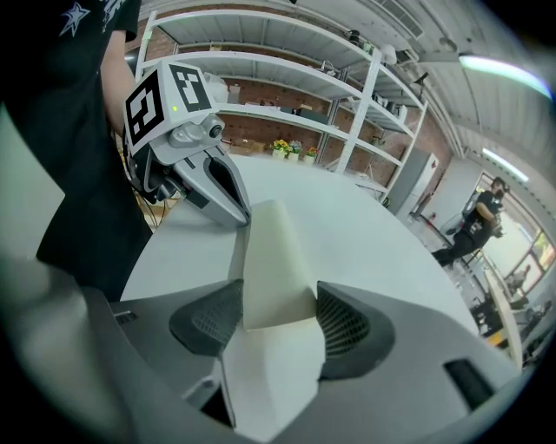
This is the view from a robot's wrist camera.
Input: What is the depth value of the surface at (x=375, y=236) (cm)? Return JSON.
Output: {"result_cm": 25.6}
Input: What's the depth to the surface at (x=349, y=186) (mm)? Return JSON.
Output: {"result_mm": 501}
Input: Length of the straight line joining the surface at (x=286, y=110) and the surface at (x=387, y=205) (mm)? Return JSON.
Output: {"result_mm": 2539}
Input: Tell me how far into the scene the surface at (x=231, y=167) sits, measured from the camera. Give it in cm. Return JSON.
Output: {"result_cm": 18.2}
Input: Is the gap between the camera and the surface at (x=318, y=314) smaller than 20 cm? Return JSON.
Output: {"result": true}
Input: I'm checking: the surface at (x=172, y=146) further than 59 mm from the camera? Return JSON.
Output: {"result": true}
